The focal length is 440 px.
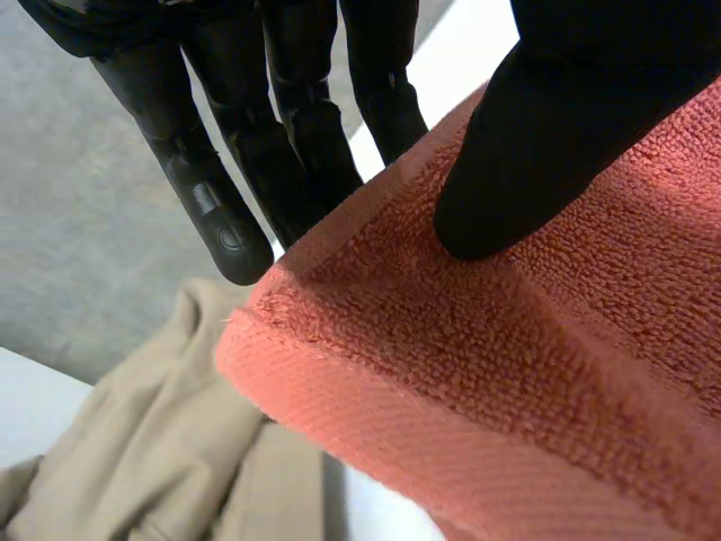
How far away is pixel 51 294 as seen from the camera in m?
0.54

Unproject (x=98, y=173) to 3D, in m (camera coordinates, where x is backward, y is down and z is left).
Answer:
(-0.520, -0.120, 0.312)

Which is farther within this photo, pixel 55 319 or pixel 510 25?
pixel 55 319

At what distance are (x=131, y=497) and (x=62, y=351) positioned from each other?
46.1 cm

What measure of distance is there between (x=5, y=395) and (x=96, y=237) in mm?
195

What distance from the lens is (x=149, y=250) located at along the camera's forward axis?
562 millimetres

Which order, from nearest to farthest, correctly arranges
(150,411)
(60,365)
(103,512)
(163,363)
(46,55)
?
(103,512) → (150,411) → (163,363) → (46,55) → (60,365)

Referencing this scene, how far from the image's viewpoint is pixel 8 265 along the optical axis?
514 mm

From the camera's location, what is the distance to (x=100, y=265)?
0.55 m

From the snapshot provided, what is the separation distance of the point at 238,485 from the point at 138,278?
44.4 centimetres

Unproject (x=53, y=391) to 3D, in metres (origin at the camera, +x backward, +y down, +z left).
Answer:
(-0.512, 0.137, 0.360)

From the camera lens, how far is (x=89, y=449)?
0.23m

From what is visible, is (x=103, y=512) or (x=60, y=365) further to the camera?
(x=60, y=365)

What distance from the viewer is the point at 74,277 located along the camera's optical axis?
21.29 inches

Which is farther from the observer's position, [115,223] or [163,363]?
[115,223]

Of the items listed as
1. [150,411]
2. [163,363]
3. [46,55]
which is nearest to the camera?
[150,411]

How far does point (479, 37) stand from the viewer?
436 millimetres

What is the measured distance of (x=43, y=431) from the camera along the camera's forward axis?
452 mm

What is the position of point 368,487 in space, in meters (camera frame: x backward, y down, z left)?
(-0.209, 0.101, -0.003)

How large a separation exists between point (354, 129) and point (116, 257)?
352 mm

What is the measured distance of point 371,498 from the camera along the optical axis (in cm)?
20.4

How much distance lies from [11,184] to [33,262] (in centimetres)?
9.1

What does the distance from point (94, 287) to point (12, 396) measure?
0.477ft
